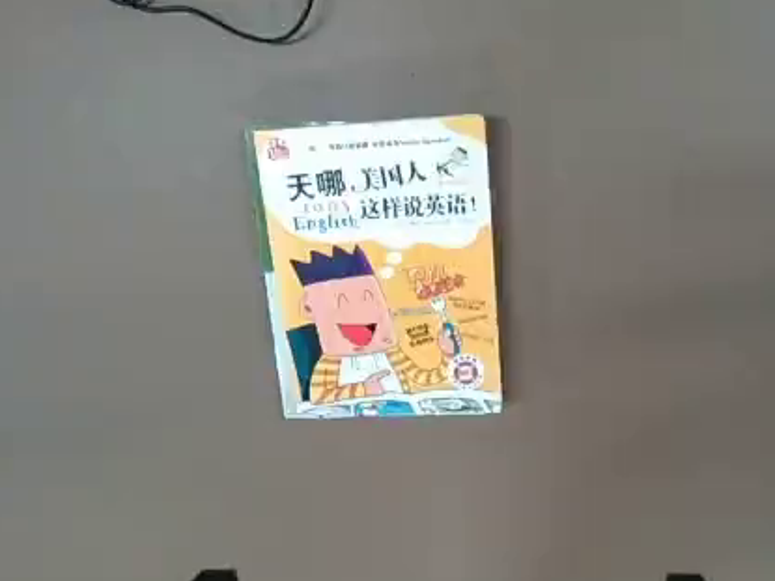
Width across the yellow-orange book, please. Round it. roughly 0.19 meters
